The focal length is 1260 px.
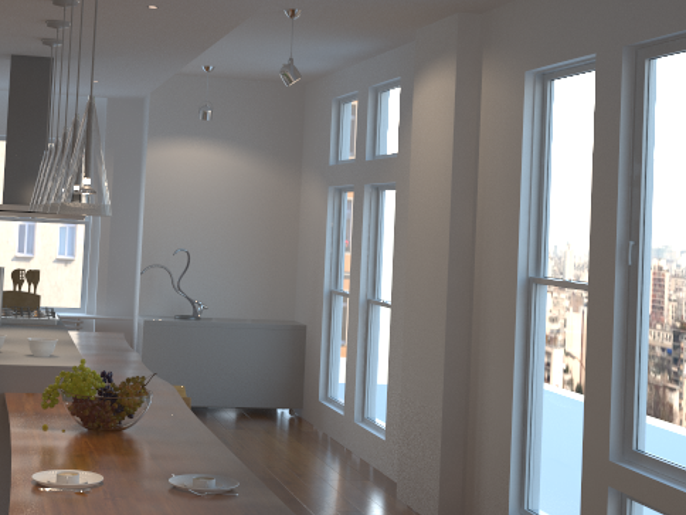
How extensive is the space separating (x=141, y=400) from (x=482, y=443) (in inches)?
90.0

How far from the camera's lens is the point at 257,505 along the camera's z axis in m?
3.79

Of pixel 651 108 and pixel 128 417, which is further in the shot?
pixel 651 108

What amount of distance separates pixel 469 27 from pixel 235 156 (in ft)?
13.1

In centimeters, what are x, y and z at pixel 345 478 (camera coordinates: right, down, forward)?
(1, 134, 785)

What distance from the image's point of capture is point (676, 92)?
16.2ft

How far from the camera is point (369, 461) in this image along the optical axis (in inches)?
330

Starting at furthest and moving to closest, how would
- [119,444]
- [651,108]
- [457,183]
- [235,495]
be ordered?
[457,183] → [651,108] → [119,444] → [235,495]

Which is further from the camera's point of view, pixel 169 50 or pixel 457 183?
pixel 169 50

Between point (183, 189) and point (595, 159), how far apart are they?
17.7 ft

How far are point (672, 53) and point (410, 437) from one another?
304 centimetres

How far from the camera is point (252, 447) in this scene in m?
8.69

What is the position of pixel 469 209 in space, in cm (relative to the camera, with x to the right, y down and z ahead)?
(67, -26, 674)

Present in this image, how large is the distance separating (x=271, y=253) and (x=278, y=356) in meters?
0.91

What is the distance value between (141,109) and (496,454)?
5.37m

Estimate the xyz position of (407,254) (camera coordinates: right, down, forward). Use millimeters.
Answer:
(371, -20, 7374)

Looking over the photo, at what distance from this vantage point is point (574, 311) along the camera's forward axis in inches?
226

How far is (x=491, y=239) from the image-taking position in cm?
650

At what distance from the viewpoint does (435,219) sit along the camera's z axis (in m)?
6.93

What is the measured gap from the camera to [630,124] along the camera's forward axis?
522 centimetres

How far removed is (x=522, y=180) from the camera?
6.15m

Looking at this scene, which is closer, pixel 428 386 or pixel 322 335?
pixel 428 386

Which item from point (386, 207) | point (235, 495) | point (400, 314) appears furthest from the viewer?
point (386, 207)
